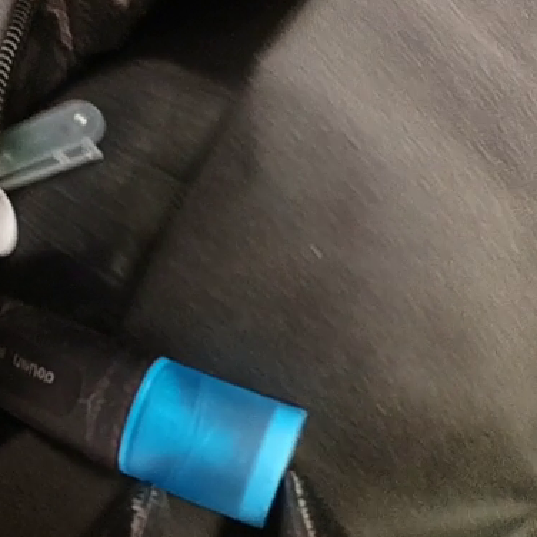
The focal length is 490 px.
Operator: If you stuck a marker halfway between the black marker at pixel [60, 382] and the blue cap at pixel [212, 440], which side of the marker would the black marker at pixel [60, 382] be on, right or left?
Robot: Left
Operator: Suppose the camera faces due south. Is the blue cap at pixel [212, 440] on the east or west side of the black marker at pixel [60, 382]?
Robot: West
